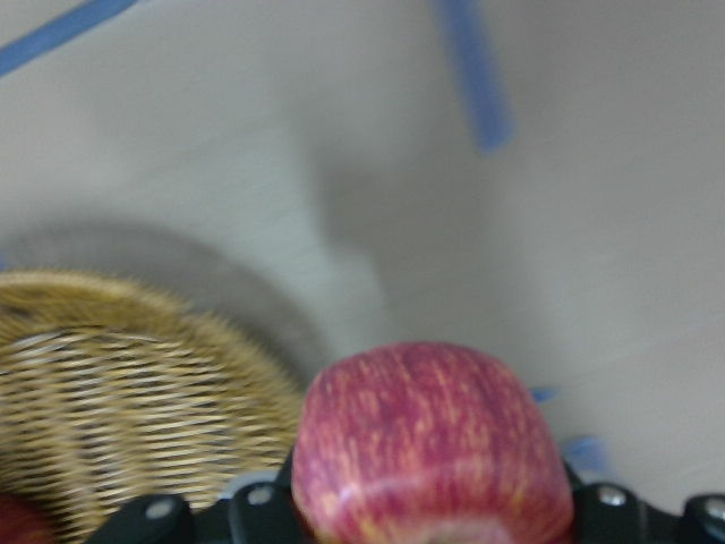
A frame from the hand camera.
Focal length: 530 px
Which is nearer to the camera, would you say: pixel [163, 58] or pixel [566, 379]? pixel [163, 58]
what depth is pixel [83, 490] at
[meters] 0.265
Estimate the camera's range to pixel [245, 425]. [meters] 0.259
What's the z-distance of pixel [579, 215] from the camera (meters)? 0.234
Depth to pixel [613, 31], please. [meters] 0.211
From the camera, how far is pixel [323, 136] (meters)? 0.222
Please give distance of pixel [566, 379] from pixel [83, 490]. [meters] 0.248
